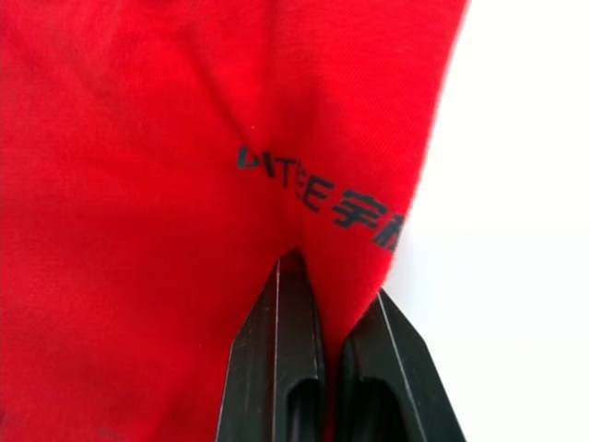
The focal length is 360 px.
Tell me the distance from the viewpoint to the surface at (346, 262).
Maybe 2.5 inches.

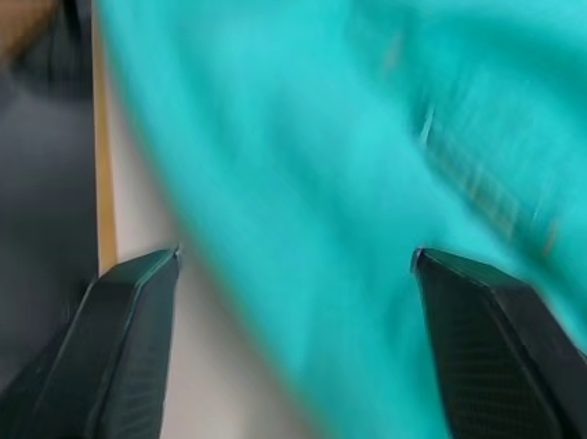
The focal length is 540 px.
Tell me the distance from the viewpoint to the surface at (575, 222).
Maybe 7.0 inches.

